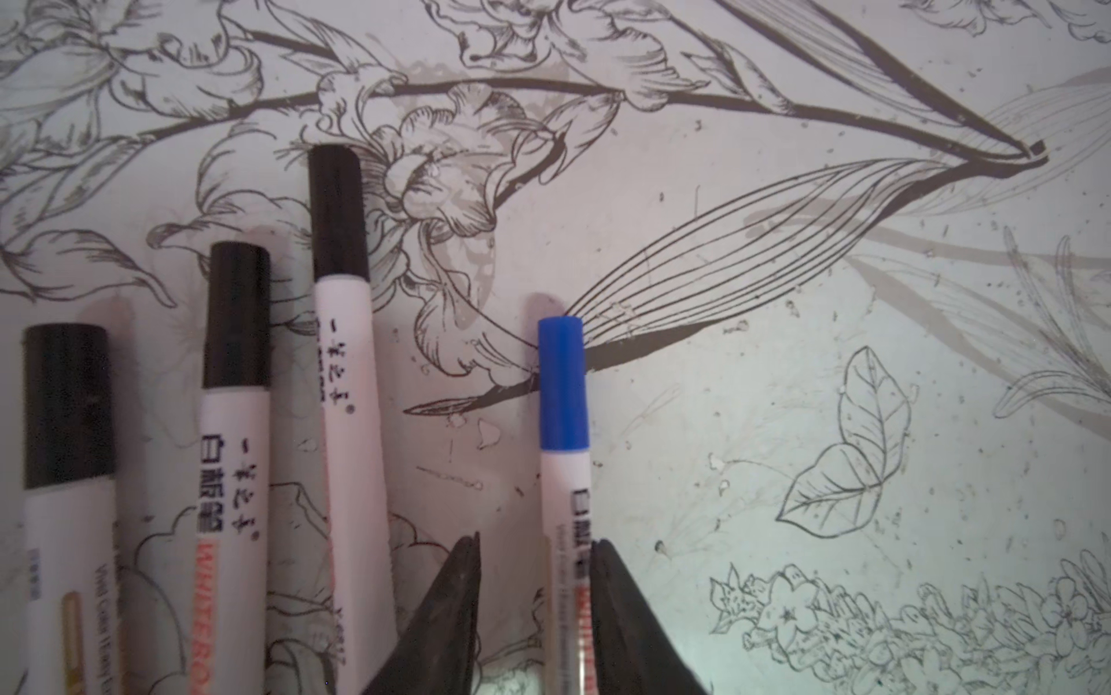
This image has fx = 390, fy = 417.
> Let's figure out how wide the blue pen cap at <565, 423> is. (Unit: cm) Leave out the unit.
1.2
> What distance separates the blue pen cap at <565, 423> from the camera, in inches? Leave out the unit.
4.1
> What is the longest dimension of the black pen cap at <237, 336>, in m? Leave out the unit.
0.034
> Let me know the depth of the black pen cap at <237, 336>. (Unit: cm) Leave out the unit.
9.6
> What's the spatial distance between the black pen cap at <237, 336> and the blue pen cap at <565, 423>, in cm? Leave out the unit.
8.4
